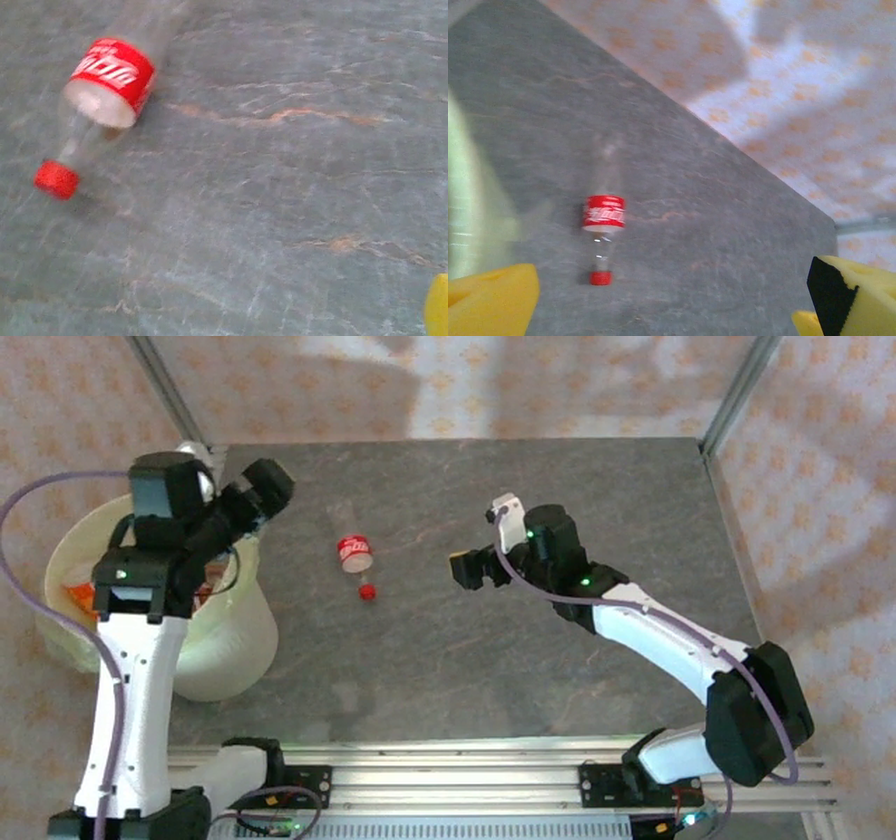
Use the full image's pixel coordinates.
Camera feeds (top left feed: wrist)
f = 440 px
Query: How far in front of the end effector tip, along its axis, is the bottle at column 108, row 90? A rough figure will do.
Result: ~0.24m
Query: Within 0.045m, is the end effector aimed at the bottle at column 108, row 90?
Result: no
